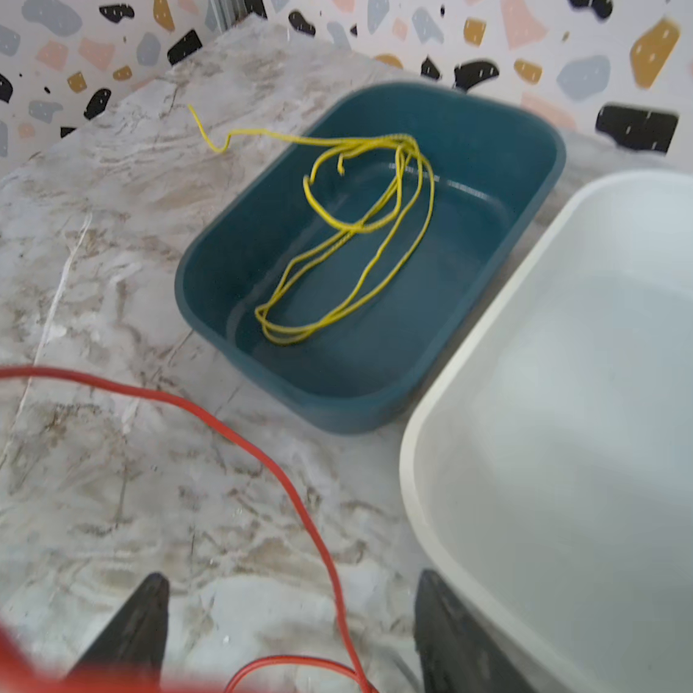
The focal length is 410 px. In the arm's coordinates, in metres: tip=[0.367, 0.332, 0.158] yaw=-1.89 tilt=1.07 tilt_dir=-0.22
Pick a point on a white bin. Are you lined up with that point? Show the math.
White bin: at (418, 440)
Spot straight below the gripper: (333, 625)
Error right in the image ~ 0.047 m
Error up in the image ~ 0.062 m
Image right, in the arm's axes = (cos(yaw), sin(yaw)) = (cos(-1.89), sin(-1.89)) = (-0.314, -0.949)
Image up, in the arm's axes = (-sin(yaw), cos(yaw)) = (0.949, -0.314)
Move = error right * image right + error up * image up = 0.047 * (-0.314, -0.949) + 0.062 * (0.949, -0.314) = (0.044, -0.064) m
Goal = tip + move = (0.367, 0.332) + (0.044, -0.064) = (0.411, 0.268) m
Distance to move = sqrt(0.044**2 + (-0.064)**2) = 0.078 m
Lined up (within 0.02 m)? 0.078 >= 0.02, so no
